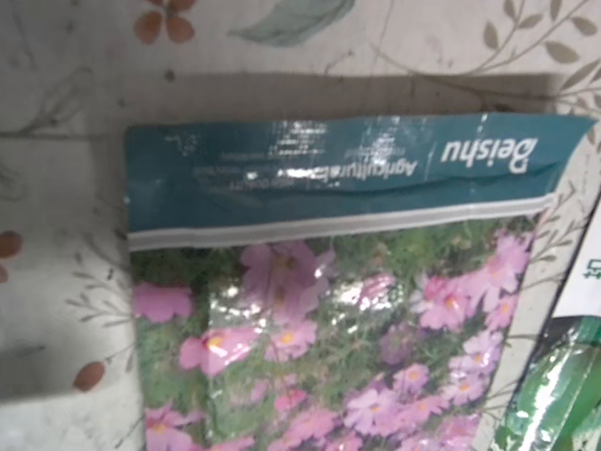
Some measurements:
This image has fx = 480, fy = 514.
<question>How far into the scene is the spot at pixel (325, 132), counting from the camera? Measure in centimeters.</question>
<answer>9.8 cm, roughly.</answer>
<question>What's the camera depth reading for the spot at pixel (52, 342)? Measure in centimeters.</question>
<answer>It's roughly 9.9 cm from the lens.</answer>
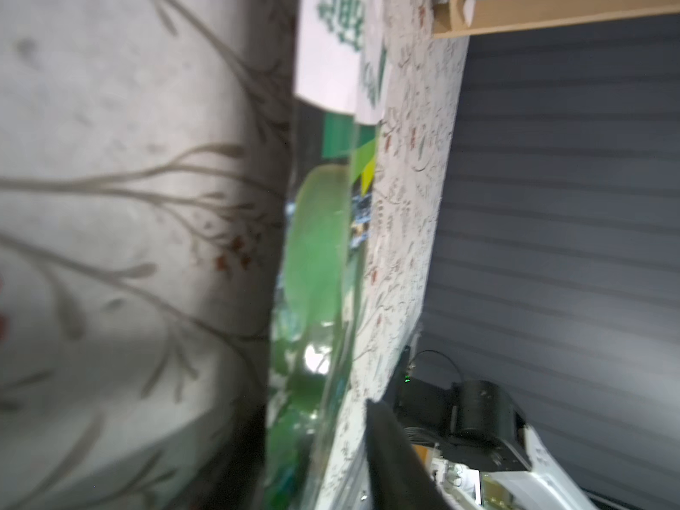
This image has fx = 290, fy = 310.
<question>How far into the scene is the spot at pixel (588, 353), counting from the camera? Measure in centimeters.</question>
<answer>57.2 cm, roughly.</answer>
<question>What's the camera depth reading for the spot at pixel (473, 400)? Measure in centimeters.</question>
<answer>It's roughly 35.0 cm from the lens.</answer>
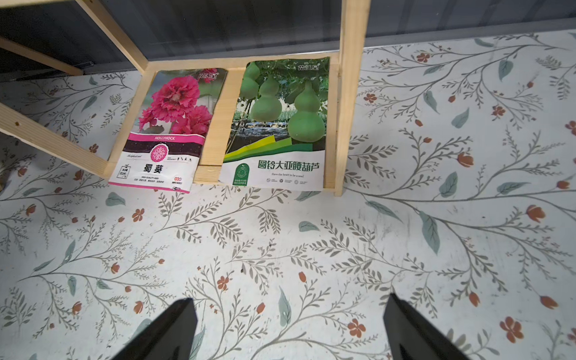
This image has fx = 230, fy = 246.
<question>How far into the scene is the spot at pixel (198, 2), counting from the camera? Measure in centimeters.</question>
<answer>34.7 cm, roughly.</answer>
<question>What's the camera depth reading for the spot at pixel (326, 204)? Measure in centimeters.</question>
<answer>It's roughly 26.1 cm from the lens.</answer>
